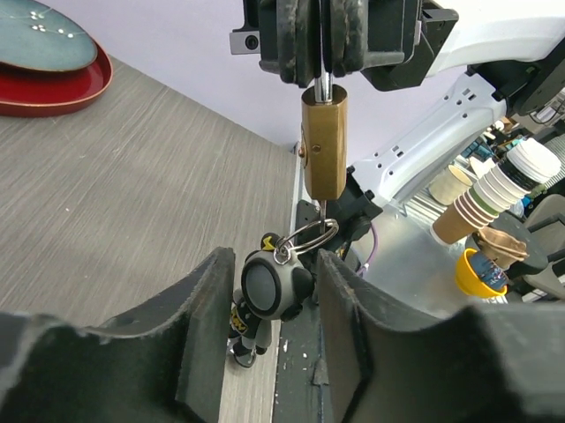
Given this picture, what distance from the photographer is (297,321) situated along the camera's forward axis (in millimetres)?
464

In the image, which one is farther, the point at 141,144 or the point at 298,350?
the point at 141,144

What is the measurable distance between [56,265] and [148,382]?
36.5 centimetres

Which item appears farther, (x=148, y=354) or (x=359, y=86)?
(x=359, y=86)

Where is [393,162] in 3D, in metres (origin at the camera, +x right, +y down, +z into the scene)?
(0.143, -0.066, 0.450)

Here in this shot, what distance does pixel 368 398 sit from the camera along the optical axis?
0.220 ft

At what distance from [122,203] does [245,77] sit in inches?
15.06

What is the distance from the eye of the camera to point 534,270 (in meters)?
1.349

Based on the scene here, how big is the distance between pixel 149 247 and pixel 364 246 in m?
0.398

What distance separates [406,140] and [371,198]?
8.8cm

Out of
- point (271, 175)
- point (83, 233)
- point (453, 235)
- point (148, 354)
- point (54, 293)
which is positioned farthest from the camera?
point (453, 235)

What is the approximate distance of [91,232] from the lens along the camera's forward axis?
0.395 metres

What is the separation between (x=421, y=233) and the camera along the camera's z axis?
2.675 feet

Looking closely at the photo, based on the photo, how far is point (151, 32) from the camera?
647mm

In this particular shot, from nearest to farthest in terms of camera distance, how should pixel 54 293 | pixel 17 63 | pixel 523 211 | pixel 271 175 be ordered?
pixel 54 293
pixel 17 63
pixel 271 175
pixel 523 211

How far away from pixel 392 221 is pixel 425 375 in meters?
0.770

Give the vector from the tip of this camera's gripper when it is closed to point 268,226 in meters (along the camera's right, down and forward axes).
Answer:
(-0.020, 0.004, 0.409)

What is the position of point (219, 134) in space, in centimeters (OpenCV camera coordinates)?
(-12.2, -15.1, 66.0)

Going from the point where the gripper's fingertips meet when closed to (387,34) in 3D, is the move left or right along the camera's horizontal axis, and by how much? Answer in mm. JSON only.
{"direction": "right", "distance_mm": 40}

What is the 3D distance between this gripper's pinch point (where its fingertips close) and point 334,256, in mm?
30

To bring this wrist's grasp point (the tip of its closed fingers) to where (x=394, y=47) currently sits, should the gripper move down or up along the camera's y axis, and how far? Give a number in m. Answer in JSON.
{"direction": "up", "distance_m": 0.079}

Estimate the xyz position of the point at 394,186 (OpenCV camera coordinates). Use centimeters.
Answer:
(14.7, -3.6, 45.9)

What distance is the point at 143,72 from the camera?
0.692 meters

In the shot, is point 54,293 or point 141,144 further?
point 141,144

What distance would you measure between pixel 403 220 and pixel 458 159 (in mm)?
712

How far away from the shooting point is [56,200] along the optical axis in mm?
399

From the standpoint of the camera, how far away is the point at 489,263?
2.252 feet
